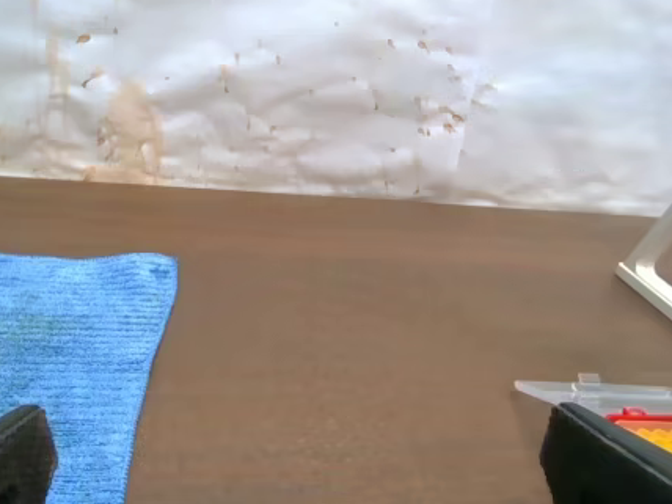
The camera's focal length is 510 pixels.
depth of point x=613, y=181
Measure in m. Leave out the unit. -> 0.694
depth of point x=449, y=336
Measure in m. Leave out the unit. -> 0.420
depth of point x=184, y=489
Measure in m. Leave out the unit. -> 0.266
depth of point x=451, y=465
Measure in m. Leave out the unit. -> 0.312
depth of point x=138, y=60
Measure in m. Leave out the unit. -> 0.517
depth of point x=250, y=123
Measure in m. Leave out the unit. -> 0.573
